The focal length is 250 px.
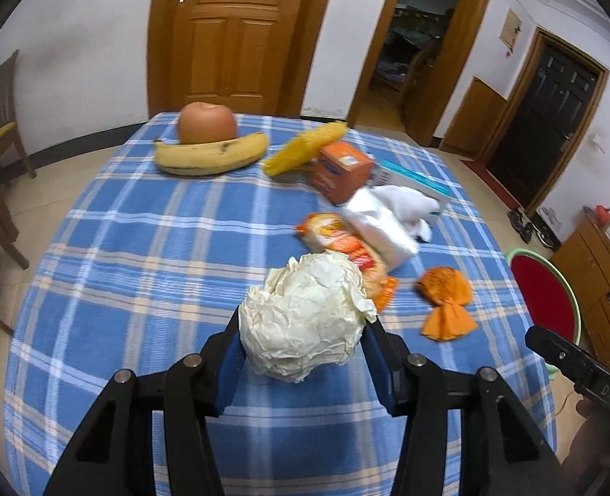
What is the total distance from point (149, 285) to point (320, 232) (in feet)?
0.464

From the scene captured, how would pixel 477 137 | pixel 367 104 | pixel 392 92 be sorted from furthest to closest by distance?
1. pixel 392 92
2. pixel 367 104
3. pixel 477 137

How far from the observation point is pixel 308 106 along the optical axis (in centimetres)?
149.1

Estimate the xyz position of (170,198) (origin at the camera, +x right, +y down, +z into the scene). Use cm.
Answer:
(-13.4, -4.9, 22.2)

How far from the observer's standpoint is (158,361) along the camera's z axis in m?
0.130

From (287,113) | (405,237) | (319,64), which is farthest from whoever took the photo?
(287,113)

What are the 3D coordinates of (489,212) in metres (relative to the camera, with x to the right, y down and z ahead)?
(1.441, -0.279, 1.574)

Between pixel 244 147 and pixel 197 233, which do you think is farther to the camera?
pixel 244 147

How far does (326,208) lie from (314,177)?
38 millimetres

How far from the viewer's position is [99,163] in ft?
3.459

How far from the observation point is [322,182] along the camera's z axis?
256 millimetres

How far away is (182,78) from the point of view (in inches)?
48.39

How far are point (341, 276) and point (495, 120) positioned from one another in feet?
10.143

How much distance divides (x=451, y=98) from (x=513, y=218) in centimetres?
118.6

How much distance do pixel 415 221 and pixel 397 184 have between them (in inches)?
2.12

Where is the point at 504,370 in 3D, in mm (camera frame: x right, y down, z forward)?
(193, 120, 165)

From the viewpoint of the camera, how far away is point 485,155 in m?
2.249

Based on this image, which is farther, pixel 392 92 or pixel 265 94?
pixel 392 92

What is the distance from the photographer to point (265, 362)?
9.0 centimetres

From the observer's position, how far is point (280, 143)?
0.327 m

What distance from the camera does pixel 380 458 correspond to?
0.374 ft

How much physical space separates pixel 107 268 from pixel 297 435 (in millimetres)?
188
